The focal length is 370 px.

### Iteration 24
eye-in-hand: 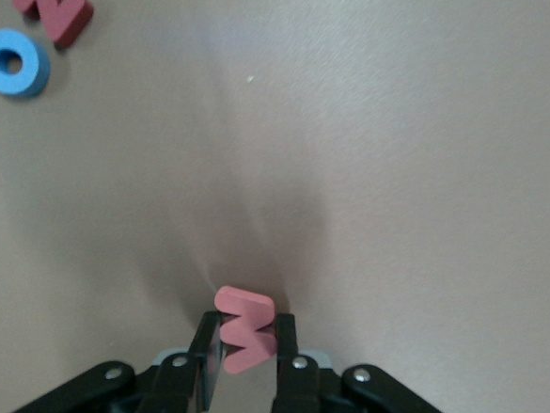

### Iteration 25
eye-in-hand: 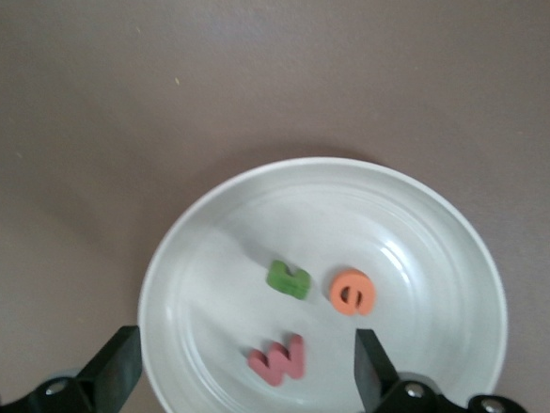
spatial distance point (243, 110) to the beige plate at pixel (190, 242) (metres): 0.08
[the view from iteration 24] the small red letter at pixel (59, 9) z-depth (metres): 0.14
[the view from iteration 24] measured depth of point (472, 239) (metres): 0.16
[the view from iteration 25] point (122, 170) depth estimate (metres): 0.21
